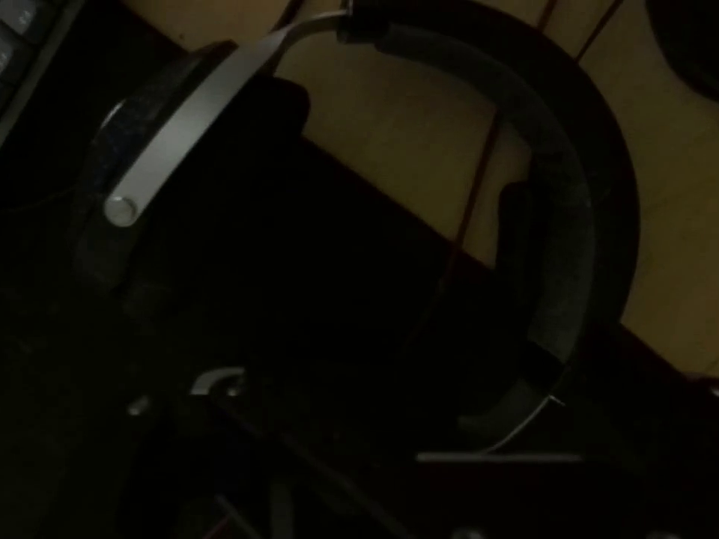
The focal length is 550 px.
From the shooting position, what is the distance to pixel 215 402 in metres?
0.111

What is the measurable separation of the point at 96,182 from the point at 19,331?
6.72 inches

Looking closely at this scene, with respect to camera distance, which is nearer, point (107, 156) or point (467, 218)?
point (107, 156)

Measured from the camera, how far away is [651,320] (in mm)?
283

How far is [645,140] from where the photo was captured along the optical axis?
25.5cm

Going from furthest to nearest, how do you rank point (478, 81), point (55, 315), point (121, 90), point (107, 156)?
point (55, 315) > point (121, 90) > point (478, 81) > point (107, 156)

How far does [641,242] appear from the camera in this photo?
0.271m

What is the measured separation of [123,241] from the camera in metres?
0.164

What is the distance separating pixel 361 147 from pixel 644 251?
0.146 m

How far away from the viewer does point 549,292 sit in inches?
9.53

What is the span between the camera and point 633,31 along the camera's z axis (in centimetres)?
23.9

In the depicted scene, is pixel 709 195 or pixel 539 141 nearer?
pixel 539 141

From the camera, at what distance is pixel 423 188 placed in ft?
0.859

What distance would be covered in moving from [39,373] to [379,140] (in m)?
0.222

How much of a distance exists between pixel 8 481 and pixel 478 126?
0.332 meters

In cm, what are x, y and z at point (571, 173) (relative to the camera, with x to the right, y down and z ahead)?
(8.2, -3.8, 21.8)

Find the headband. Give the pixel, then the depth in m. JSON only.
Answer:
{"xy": [607, 188], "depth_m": 0.213}

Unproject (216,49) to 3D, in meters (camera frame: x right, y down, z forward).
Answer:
(-0.046, -0.071, 0.174)

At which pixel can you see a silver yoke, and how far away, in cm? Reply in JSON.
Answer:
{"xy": [177, 143], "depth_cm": 15.4}
